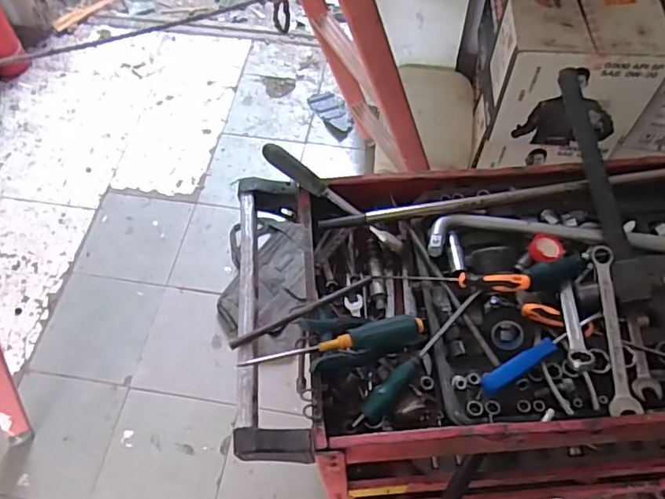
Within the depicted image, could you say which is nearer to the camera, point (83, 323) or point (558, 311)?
point (558, 311)

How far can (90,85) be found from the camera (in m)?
2.059

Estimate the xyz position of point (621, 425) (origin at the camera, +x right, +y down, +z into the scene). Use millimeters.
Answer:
(320, 195, 608)

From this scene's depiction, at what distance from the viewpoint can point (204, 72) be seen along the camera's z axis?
2085 mm

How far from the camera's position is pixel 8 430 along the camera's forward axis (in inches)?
52.60

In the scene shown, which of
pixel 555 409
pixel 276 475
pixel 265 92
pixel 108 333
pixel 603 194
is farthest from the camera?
pixel 265 92

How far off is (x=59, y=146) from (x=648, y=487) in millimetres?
1988

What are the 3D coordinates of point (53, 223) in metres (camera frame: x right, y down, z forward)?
(-0.889, -0.082, 1.749)

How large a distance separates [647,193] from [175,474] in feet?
3.924

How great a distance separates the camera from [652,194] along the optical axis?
0.829 m

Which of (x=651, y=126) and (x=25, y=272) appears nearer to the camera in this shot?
(x=651, y=126)

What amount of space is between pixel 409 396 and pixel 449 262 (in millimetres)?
185

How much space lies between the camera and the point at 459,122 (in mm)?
1651

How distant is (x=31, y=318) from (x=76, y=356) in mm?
184

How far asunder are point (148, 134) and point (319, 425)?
1584 millimetres

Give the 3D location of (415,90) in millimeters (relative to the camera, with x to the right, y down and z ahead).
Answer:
(255, -490, 1694)

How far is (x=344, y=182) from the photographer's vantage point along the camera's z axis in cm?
78.6

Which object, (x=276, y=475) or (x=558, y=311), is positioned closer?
(x=558, y=311)

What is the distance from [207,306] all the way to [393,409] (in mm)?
1022

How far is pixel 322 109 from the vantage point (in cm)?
197.2

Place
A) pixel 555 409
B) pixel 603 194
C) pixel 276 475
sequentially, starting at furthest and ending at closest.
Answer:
1. pixel 276 475
2. pixel 603 194
3. pixel 555 409

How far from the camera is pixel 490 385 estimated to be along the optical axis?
63.3cm

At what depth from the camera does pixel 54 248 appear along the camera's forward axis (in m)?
1.699
